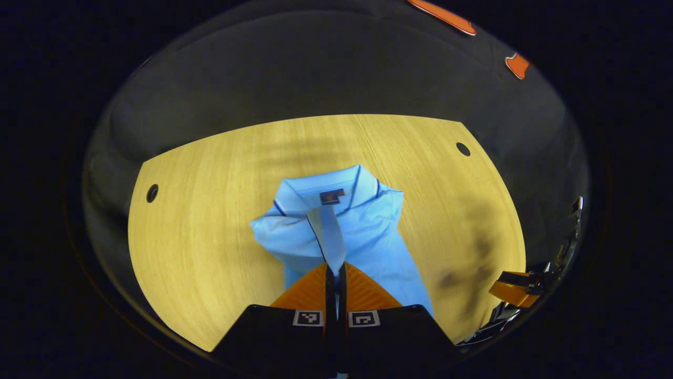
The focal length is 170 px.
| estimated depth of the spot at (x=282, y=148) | 33cm |
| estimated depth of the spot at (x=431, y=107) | 36cm |
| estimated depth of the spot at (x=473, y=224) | 27cm |
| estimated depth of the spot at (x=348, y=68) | 24cm |
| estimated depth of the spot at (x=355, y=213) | 26cm |
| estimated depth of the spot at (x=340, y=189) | 29cm |
